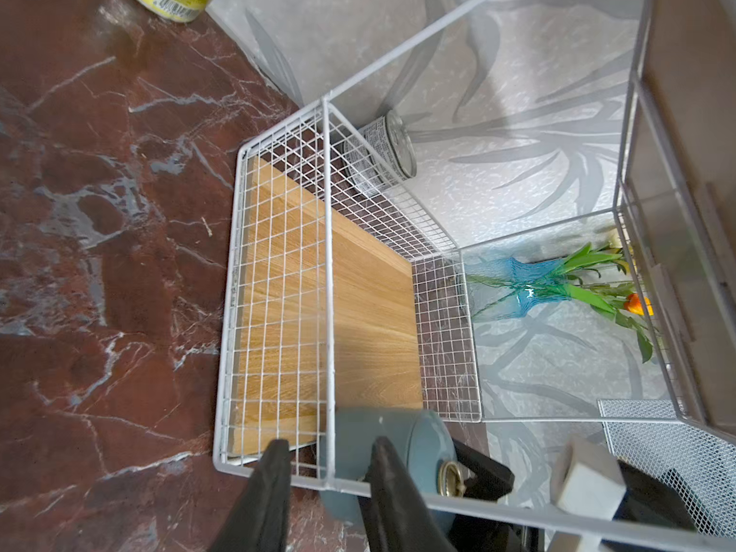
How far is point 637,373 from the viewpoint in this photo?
720 millimetres

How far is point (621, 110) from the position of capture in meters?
0.417

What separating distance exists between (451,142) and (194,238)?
0.359 m

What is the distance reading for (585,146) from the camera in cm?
46.9

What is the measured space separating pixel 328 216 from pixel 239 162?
0.329ft

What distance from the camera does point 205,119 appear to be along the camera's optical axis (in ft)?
0.690

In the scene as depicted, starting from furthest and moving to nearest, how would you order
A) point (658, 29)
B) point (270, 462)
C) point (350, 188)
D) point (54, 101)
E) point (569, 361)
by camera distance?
point (569, 361), point (350, 188), point (658, 29), point (54, 101), point (270, 462)

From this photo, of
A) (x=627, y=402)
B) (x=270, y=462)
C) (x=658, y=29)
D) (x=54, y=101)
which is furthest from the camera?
(x=627, y=402)

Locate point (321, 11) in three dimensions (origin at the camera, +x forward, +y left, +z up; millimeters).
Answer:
(273, 42, 214)

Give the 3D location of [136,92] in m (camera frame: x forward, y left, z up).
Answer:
(0.169, 0.134, 0.099)

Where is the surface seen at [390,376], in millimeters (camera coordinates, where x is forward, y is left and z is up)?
(359, -22, -103)

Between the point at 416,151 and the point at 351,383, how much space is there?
303mm

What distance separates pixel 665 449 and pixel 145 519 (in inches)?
31.63

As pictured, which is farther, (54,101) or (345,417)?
(345,417)

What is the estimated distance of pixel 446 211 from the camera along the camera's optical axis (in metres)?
0.597

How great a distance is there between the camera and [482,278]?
0.734 metres

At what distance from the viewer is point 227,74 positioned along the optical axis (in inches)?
9.27

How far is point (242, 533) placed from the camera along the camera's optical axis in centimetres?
5.9

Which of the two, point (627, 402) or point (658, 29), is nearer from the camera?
point (658, 29)

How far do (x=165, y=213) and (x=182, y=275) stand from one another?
0.116 feet

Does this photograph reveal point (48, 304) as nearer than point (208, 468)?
Yes

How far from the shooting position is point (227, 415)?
0.179 metres

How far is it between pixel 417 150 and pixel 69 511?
1.481 ft
